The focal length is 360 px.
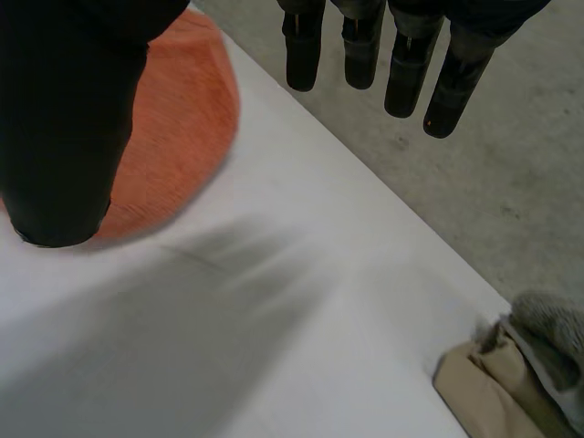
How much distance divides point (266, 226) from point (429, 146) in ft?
1.42

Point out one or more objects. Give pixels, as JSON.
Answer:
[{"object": "orange towel", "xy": [174, 128]}]

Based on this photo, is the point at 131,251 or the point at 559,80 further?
the point at 559,80

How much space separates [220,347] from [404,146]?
544mm

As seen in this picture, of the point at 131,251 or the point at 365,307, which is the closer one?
the point at 131,251

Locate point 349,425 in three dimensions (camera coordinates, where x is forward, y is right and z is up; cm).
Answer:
(20.1, 3.4, -11.8)

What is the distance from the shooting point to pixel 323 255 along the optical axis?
1.047ft

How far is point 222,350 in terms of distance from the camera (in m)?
0.19

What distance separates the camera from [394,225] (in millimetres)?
508

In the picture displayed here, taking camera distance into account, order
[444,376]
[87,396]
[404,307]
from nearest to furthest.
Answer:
[87,396] → [444,376] → [404,307]

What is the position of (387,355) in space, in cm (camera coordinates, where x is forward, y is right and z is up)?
(27.0, 7.4, -10.5)

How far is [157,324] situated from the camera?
174 millimetres

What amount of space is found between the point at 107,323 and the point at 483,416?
0.26m

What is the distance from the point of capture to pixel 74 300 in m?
0.16

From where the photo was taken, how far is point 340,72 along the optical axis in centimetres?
66.3

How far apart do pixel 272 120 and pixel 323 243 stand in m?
0.24

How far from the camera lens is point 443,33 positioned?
22.49 inches

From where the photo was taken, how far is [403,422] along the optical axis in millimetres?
229
